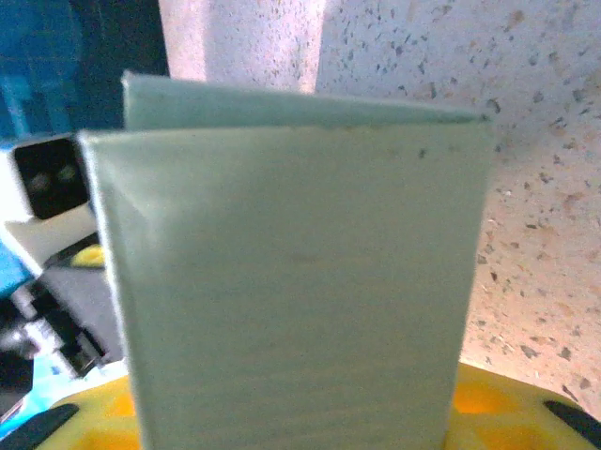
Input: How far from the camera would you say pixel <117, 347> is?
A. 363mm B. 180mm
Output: B
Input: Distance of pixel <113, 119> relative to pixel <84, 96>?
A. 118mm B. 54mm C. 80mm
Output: B
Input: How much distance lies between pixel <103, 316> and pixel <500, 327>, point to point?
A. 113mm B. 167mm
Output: B
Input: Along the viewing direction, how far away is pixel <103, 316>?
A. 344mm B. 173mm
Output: B
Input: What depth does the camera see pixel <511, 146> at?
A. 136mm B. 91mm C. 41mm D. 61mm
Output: B
